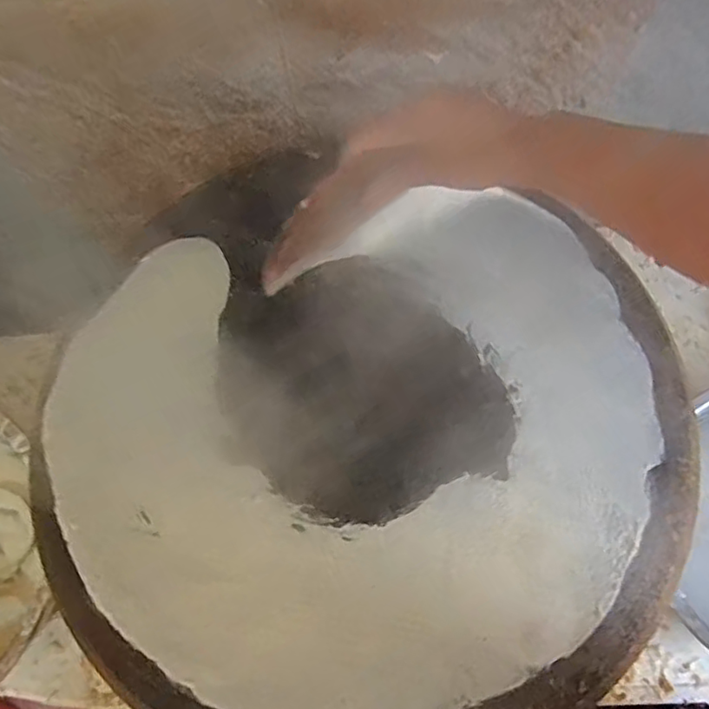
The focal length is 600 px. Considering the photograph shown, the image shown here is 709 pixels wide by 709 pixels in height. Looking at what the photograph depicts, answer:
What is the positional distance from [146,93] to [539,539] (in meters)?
0.574

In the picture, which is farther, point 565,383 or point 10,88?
point 10,88

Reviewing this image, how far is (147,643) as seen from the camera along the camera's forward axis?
43.4 cm

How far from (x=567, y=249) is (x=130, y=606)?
469 mm

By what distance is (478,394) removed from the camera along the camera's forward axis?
492 millimetres

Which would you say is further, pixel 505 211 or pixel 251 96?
pixel 251 96

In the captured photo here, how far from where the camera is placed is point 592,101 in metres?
0.668

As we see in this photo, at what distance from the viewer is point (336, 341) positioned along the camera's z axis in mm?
497

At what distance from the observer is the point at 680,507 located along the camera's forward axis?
459 mm

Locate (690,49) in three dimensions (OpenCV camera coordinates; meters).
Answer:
(0.336, -0.302, 0.621)

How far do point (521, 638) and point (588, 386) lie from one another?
0.211m

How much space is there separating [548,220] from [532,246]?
0.103 feet

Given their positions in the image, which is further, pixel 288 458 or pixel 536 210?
pixel 536 210

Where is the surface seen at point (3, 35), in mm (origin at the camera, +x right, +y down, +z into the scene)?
(-310, -280, 584)

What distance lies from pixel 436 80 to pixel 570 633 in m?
0.524

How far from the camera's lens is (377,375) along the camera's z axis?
494 millimetres

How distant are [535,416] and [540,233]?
170mm

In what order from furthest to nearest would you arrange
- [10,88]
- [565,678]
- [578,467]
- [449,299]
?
[10,88] → [449,299] → [578,467] → [565,678]

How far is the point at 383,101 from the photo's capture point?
25.61 inches

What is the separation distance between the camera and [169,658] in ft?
1.411

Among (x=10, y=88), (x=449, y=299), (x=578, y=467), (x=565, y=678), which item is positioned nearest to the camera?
(x=565, y=678)

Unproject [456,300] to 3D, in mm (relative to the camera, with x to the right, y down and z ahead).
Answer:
(88, -45, 521)

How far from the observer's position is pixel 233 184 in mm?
596
